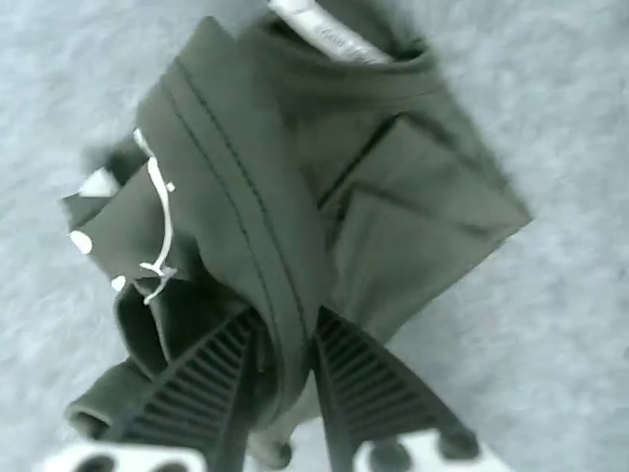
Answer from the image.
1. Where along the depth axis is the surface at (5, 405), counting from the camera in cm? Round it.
25 cm
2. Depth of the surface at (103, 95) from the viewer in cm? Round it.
21 cm
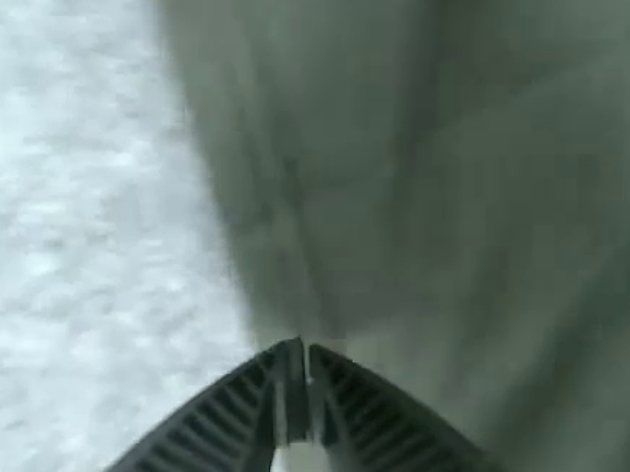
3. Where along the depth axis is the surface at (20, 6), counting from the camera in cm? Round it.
14 cm
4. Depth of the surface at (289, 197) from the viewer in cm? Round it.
14 cm
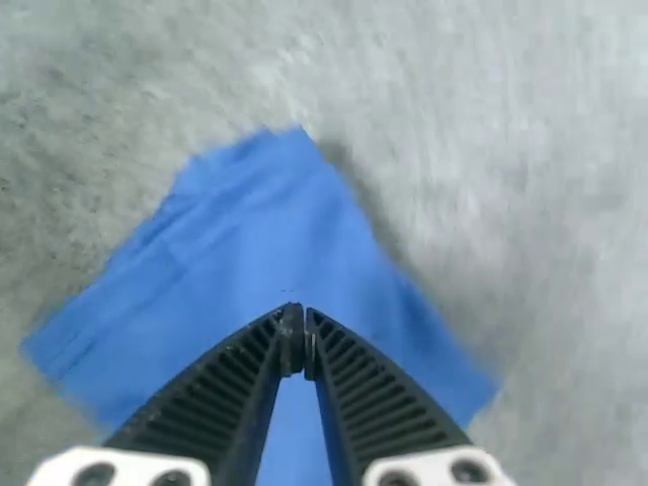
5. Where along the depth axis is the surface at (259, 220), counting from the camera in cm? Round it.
21 cm
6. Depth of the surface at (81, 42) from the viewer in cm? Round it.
20 cm
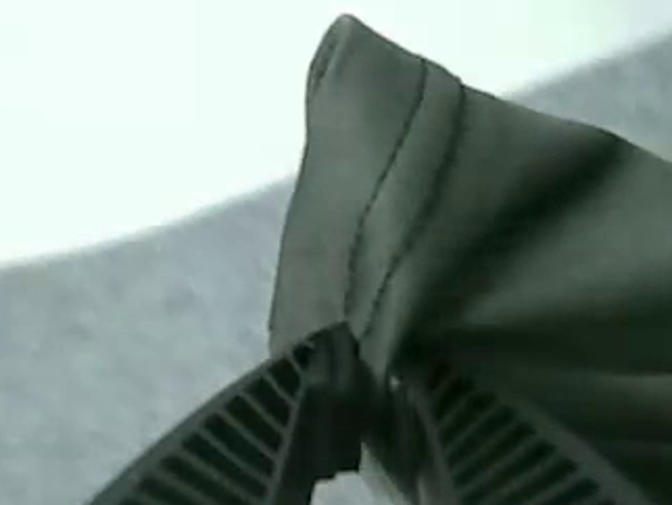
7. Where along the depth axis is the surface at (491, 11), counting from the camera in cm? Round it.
46 cm
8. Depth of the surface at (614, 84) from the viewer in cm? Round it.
47 cm
